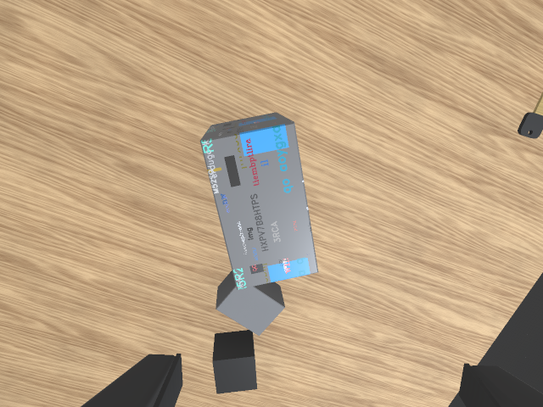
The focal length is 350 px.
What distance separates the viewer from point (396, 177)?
308 millimetres

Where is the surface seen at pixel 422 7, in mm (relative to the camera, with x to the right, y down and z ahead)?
(114, -149, 268)

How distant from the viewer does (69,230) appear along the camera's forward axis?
0.967ft

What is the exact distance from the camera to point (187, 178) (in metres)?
0.291

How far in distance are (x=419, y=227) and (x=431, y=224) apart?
1.1 cm

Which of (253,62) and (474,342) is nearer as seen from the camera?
(253,62)

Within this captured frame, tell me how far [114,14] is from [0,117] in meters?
0.116

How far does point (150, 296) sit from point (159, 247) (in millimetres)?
50

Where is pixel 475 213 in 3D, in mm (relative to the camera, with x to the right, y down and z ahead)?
(189, 9, 326)

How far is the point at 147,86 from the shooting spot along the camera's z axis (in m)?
0.267

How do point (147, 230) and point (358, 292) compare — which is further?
point (358, 292)

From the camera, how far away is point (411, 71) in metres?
0.282

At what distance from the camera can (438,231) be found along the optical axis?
32.9 centimetres

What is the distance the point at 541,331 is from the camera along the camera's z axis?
4.886ft

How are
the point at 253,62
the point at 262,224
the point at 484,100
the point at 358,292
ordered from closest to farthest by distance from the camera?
the point at 262,224 → the point at 253,62 → the point at 484,100 → the point at 358,292

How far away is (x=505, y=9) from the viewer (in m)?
0.275
